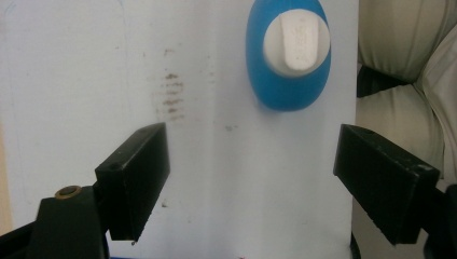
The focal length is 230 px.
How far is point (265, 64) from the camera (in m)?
0.129
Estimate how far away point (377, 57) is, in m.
0.446
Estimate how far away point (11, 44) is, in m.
0.330
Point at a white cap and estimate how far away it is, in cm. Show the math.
Position in the image: (298, 35)
Opposite edges: (263, 43), (329, 43)
Size in the image = 329 - 263 = 66 px
Actual size: about 3.2 cm
Distance from the camera = focal length * actual size / size in the image = 230 * 3.2 / 66 = 11.2 cm
